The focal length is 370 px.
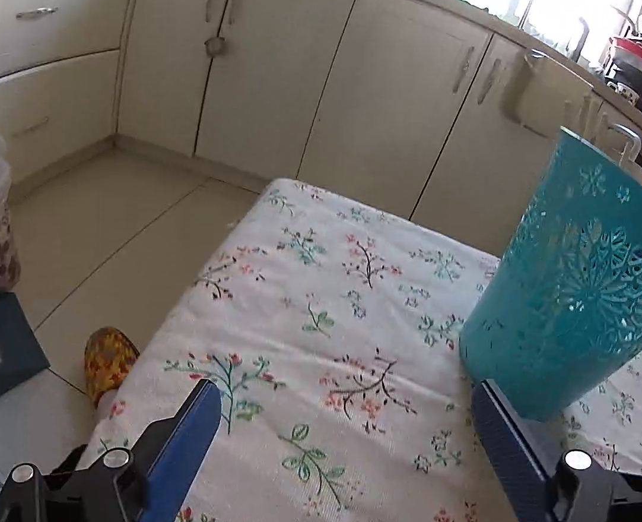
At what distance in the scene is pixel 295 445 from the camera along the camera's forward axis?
0.147 m

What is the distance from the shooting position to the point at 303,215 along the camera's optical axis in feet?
0.982

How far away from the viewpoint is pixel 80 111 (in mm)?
929

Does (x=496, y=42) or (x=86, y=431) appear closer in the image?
(x=86, y=431)

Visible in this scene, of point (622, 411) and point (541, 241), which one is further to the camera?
point (622, 411)

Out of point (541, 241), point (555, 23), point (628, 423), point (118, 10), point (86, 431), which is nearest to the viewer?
point (541, 241)

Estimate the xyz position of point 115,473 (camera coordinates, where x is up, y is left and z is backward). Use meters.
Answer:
(-0.046, 0.047, -0.062)

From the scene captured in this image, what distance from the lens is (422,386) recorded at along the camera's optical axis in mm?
197

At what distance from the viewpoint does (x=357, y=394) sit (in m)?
0.180

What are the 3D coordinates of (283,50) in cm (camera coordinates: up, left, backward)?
(58.4, 11.0, -89.3)

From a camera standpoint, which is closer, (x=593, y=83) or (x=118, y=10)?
(x=593, y=83)

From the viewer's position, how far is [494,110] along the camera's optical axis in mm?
838

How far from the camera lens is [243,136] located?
1.061 meters

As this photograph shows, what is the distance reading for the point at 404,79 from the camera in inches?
34.07

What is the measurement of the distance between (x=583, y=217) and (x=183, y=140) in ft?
3.924

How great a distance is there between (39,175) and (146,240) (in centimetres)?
48.0

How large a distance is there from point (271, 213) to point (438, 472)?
0.716 feet

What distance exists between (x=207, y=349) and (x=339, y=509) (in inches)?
3.89

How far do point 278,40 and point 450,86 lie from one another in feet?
1.578

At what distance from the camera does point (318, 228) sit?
29.2cm

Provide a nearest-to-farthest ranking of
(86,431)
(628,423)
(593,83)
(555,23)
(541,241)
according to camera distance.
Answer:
(541,241) < (628,423) < (86,431) < (593,83) < (555,23)

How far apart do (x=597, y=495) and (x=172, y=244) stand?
95.5 cm

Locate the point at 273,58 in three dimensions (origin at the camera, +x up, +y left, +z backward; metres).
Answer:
(0.570, 0.141, -0.912)
